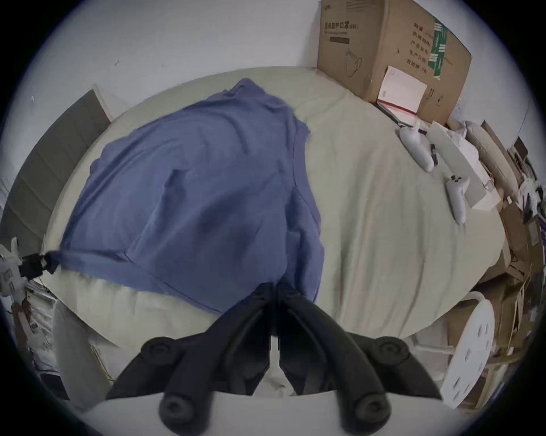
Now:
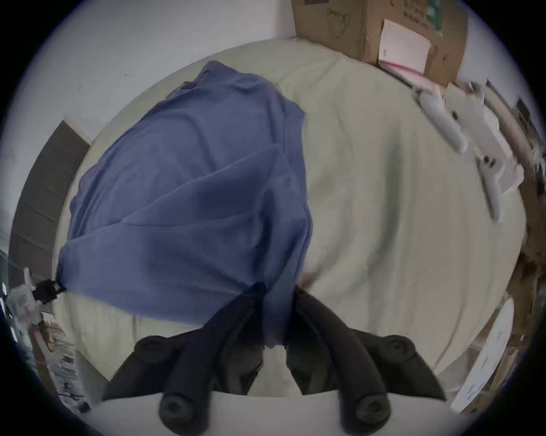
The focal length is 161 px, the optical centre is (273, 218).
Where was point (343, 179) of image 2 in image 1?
[326, 169]
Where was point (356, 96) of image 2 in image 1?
[347, 124]
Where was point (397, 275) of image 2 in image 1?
[358, 225]
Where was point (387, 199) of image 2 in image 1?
[354, 184]
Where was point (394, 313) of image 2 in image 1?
[358, 250]
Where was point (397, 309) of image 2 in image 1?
[360, 248]
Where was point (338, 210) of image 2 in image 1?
[321, 183]
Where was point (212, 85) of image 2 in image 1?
[246, 98]
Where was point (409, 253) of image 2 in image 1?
[368, 215]
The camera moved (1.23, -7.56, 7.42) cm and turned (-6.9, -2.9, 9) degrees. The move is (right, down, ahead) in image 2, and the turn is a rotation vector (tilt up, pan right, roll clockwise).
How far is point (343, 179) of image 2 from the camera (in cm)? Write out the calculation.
Same point in image 1: (326, 169)
Lens distortion: too large to triangulate
Estimated depth ≈ 13.4 cm
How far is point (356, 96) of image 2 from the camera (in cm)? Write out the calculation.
Same point in image 1: (347, 124)
Lens distortion: too large to triangulate
Estimated depth ≈ 17.8 cm
